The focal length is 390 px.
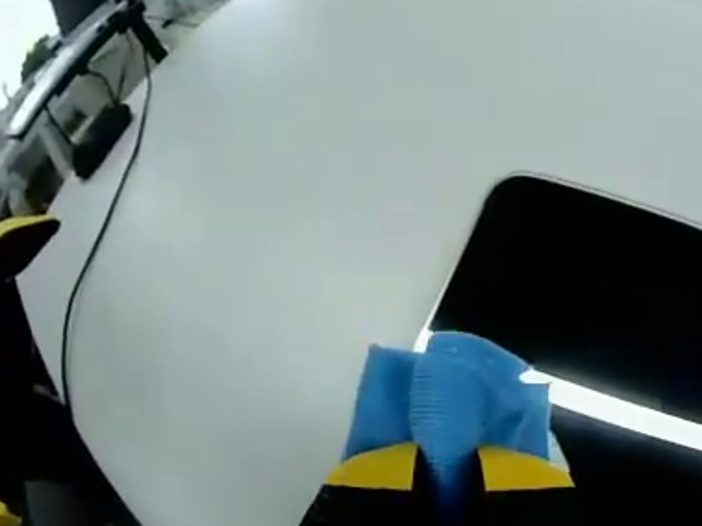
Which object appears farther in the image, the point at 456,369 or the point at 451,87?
the point at 451,87

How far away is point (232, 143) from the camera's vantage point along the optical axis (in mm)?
269

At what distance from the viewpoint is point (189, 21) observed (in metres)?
3.423

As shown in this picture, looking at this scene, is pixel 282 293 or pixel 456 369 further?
pixel 282 293

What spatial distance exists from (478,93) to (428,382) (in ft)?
0.568

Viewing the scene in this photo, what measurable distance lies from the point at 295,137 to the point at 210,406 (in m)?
0.166

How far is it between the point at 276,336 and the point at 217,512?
91 mm

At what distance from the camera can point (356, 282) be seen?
0.174 meters

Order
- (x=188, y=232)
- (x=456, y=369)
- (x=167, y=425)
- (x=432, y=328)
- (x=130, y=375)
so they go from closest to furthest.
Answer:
(x=456, y=369) → (x=432, y=328) → (x=167, y=425) → (x=130, y=375) → (x=188, y=232)

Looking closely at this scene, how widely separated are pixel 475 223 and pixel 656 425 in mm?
111

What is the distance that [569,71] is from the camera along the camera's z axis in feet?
0.625

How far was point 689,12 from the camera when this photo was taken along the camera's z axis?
185mm

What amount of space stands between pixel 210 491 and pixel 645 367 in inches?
7.62

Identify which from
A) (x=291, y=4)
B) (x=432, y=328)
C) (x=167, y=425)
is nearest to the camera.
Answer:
(x=432, y=328)

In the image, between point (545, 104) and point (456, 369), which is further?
point (545, 104)

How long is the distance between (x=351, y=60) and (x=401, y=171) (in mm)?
132

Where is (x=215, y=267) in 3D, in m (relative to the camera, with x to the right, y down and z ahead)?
(-0.078, 0.002, 0.214)

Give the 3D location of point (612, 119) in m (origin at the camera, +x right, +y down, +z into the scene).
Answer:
(0.135, -0.080, 0.164)

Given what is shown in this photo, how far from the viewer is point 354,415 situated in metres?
0.129

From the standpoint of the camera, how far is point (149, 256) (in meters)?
0.248

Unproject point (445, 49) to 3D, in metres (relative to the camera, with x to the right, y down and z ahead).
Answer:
(0.059, -0.150, 0.238)

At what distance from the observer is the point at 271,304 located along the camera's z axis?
0.187 m

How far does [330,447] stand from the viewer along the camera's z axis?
0.144 meters
